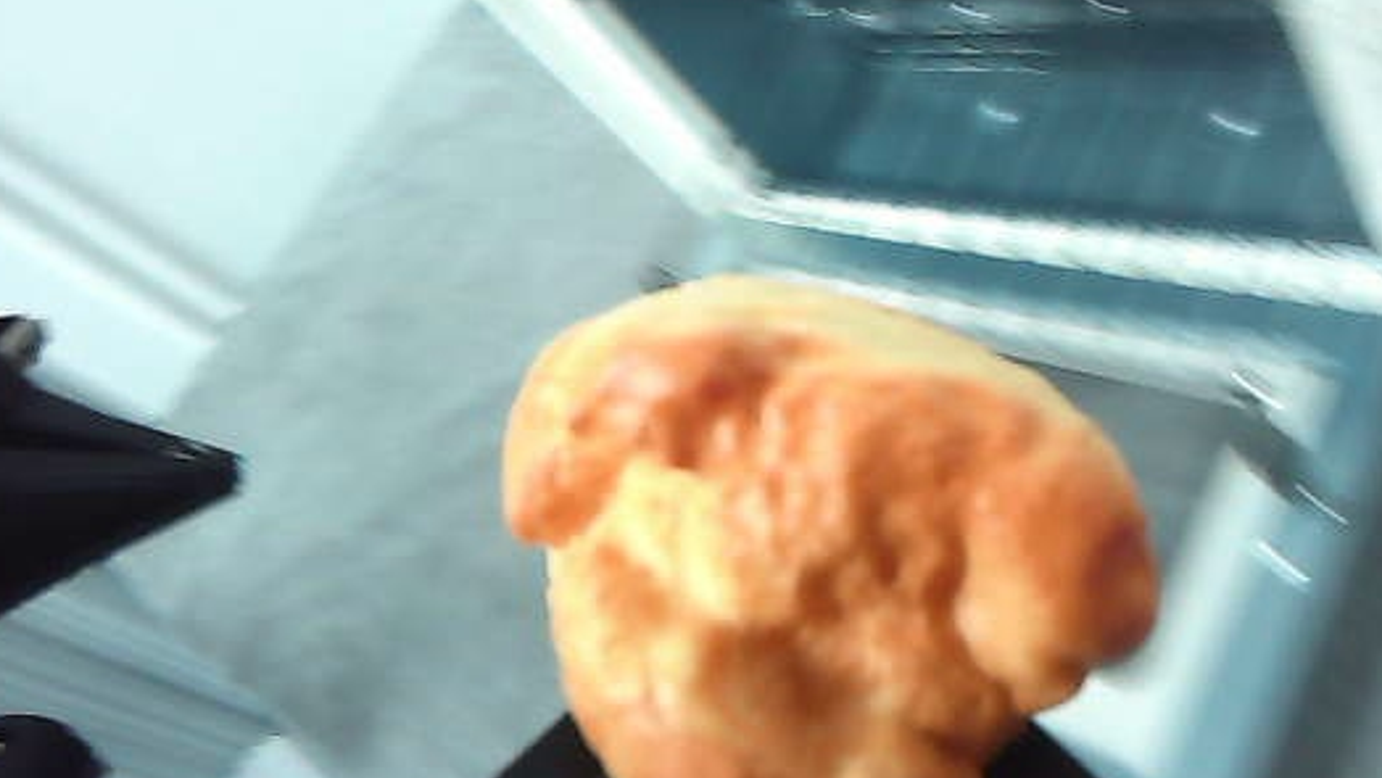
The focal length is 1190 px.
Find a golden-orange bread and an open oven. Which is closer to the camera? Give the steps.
Golden-orange bread: at (818, 586), depth ≈ 7.9 cm
Open oven: at (1032, 75), depth ≈ 47.9 cm
Compare the depths: 7.9 < 47.9
Answer: golden-orange bread
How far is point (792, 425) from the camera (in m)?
0.083
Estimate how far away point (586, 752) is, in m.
0.093
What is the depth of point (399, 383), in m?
0.681
